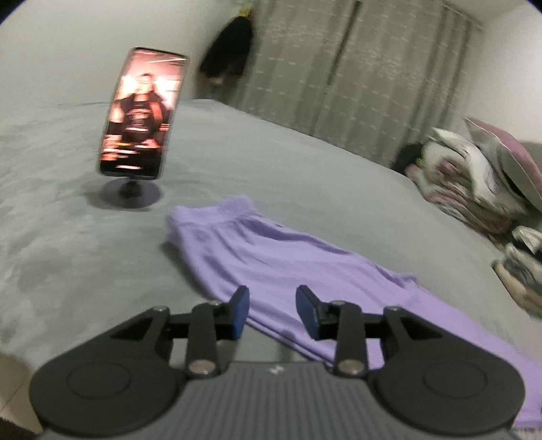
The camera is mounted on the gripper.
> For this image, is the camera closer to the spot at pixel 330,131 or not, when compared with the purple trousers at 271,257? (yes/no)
no
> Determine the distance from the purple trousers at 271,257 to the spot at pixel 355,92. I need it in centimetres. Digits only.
262.5
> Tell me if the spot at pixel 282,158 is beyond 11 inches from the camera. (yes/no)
yes
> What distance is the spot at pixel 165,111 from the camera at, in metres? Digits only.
0.252
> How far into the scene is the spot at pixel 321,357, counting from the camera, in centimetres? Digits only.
16.5
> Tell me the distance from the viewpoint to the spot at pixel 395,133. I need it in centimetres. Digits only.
231.3
